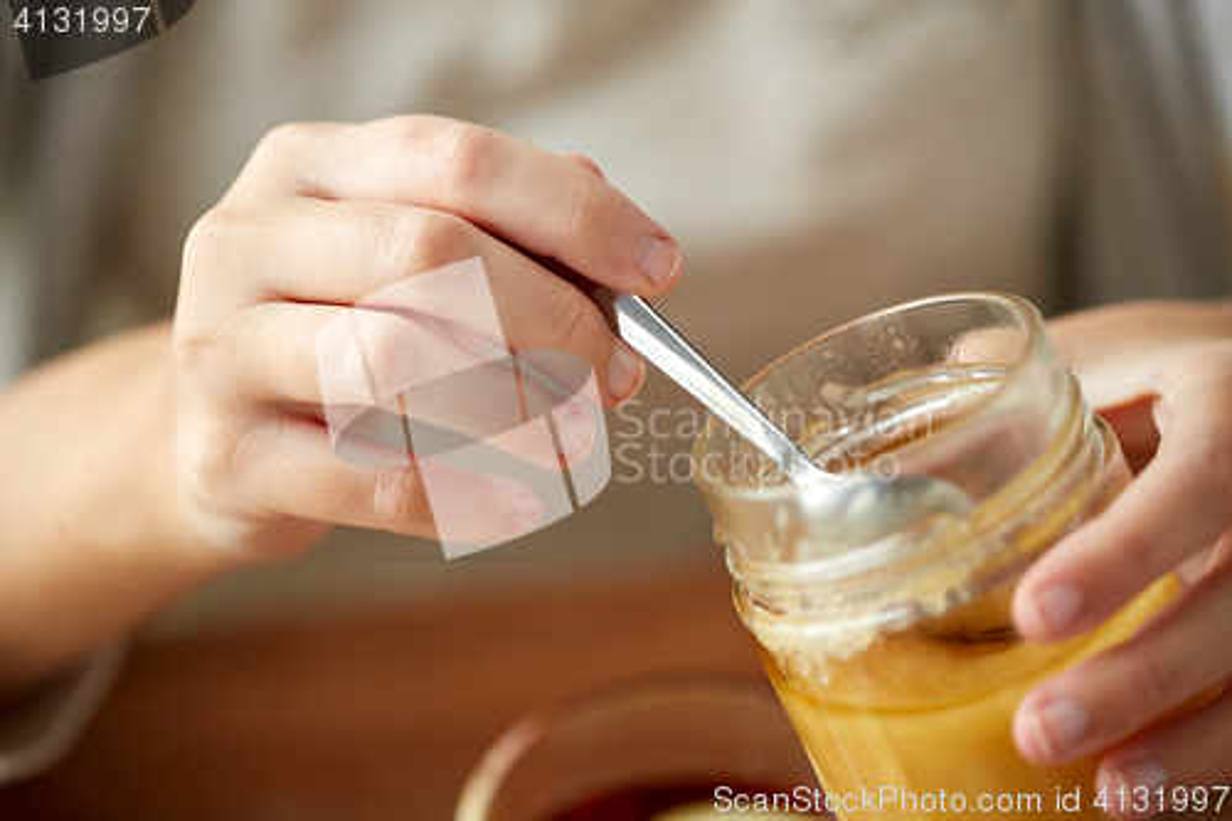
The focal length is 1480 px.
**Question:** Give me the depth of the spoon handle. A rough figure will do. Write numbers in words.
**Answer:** Twenty-seven centimetres.

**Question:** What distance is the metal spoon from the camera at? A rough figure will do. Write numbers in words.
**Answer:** Twenty-seven centimetres.

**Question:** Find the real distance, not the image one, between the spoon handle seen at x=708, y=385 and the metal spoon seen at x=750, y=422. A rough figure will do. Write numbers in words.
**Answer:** One centimetre.

